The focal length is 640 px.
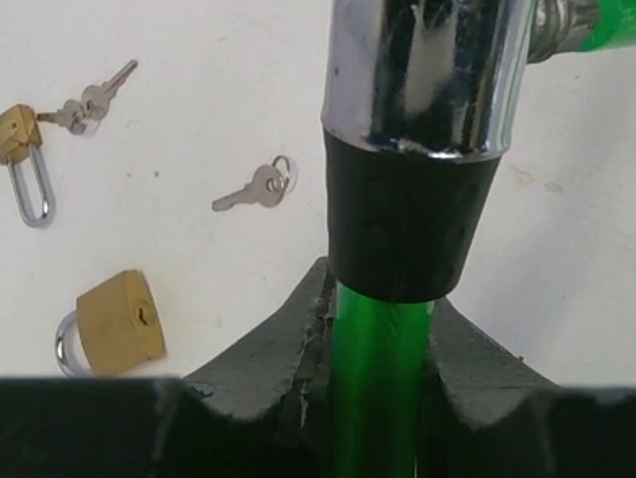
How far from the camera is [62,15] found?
0.384m

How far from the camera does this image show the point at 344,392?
8.5 centimetres

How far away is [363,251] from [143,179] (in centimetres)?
29.2

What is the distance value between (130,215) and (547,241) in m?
0.220

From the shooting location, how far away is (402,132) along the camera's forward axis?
0.215 ft

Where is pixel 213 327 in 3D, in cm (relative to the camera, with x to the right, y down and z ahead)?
(-5.0, 4.3, 32.1)

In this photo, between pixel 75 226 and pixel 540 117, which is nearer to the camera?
pixel 540 117

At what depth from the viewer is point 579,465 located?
0.106 ft

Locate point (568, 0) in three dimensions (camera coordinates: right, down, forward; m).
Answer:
(0.031, -0.029, 0.074)

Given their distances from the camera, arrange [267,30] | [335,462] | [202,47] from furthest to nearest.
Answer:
[202,47]
[267,30]
[335,462]

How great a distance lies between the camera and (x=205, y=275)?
12.76 inches

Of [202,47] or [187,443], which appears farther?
[202,47]

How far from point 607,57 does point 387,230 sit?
0.193 m

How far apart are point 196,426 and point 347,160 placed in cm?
3.6

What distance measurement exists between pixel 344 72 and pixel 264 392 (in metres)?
0.037

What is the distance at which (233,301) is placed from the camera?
1.035 feet

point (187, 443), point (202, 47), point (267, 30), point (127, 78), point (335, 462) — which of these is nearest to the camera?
point (187, 443)

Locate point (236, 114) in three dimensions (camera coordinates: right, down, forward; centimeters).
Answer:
(-4.0, -6.1, 31.5)

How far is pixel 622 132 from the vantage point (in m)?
0.222

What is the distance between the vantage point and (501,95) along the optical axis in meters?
0.065

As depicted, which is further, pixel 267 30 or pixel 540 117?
pixel 267 30

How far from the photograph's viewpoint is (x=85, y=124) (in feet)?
1.200

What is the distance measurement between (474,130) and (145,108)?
1.009 ft
